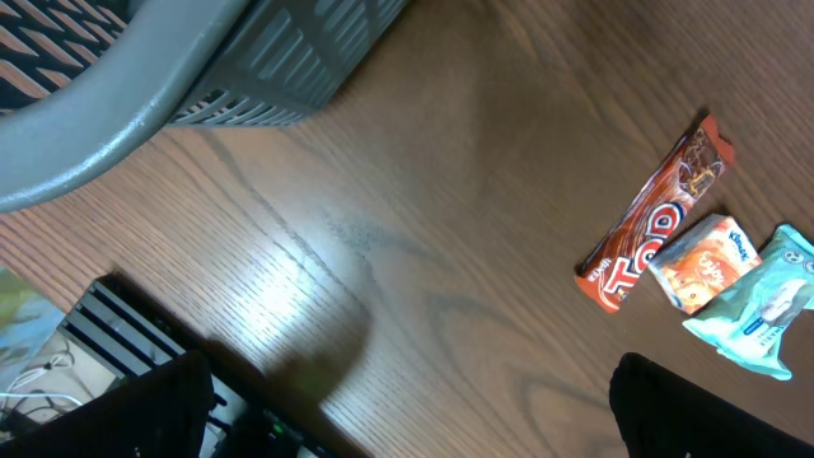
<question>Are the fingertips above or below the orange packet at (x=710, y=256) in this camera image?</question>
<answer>below</answer>
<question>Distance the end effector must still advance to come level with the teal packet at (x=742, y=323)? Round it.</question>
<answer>20 centimeters</answer>
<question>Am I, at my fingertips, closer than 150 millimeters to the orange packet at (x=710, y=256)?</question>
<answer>no</answer>
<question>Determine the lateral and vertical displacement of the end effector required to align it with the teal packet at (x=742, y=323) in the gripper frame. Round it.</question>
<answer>right by 27 centimeters; down by 15 centimeters</answer>
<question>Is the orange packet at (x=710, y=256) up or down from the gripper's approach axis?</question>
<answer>down</answer>
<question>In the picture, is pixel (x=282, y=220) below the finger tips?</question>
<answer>no</answer>
